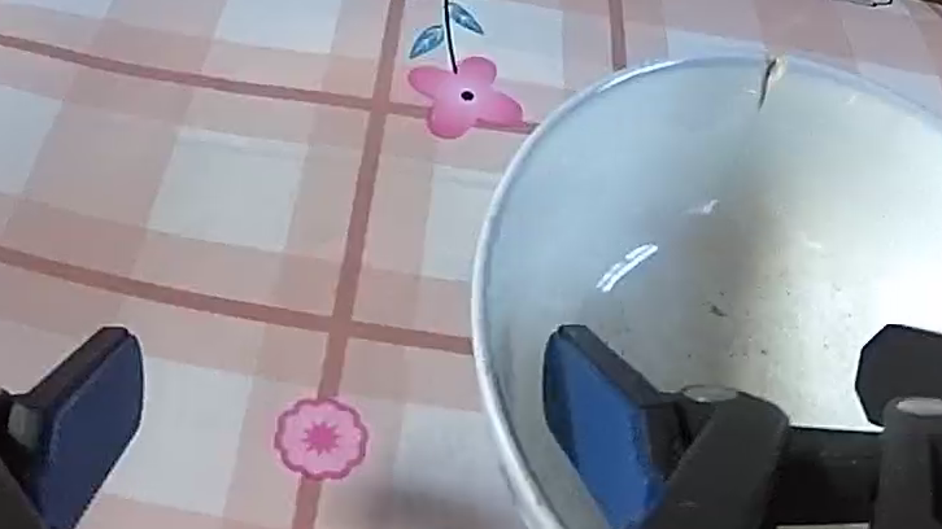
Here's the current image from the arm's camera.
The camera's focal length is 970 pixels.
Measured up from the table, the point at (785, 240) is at 0.03m.
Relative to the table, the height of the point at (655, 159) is 0.05m.
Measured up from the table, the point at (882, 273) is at 0.04m.
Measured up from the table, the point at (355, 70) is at 0.00m.
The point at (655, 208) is 0.04m above the table.
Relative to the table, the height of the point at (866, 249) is 0.04m.
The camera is 0.19m above the table.
